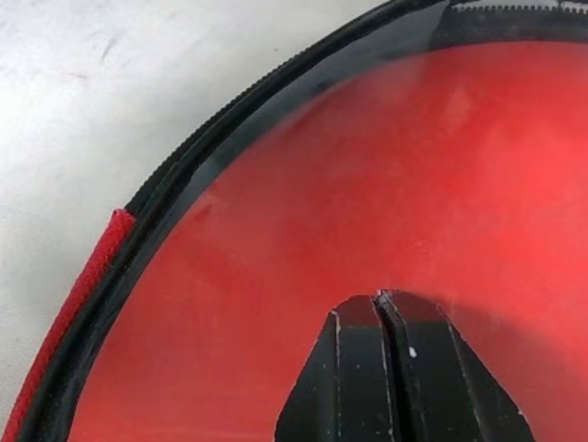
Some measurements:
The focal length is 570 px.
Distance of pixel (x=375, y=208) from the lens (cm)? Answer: 11.5 centimetres.
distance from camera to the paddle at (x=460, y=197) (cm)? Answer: 11.2 centimetres.
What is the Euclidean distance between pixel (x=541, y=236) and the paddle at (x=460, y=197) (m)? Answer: 0.017 metres.
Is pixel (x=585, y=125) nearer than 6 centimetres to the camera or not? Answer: No.
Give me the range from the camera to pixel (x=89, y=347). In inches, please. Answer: 4.3 inches.
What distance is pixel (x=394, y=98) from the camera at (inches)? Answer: 4.9 inches.
